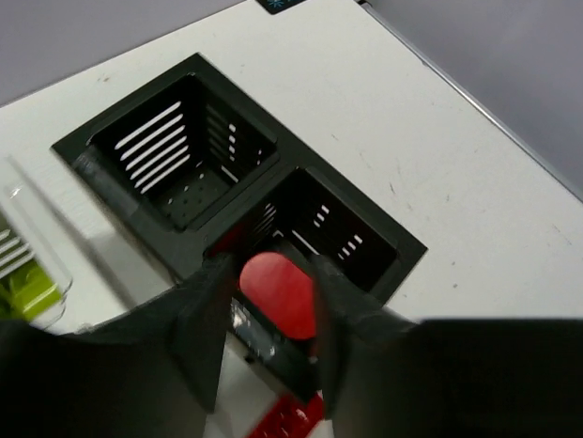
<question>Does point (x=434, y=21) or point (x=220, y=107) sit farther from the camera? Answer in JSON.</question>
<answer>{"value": "point (x=434, y=21)"}</answer>
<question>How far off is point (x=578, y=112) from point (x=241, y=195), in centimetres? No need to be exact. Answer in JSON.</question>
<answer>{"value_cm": 42}</answer>
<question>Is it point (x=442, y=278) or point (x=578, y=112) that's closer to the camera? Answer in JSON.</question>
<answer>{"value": "point (x=442, y=278)"}</answer>
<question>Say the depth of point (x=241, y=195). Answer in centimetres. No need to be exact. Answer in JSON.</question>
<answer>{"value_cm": 20}</answer>
